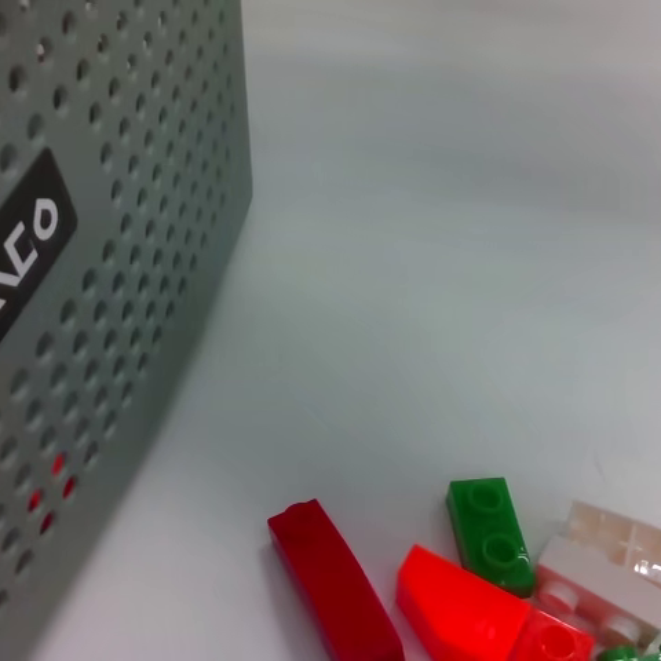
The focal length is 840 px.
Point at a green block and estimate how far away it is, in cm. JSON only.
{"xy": [493, 551], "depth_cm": 21.5}
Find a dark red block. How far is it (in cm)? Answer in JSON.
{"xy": [349, 613], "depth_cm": 20.4}
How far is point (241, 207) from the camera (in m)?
0.303
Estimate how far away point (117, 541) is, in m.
0.234
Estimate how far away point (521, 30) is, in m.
0.398
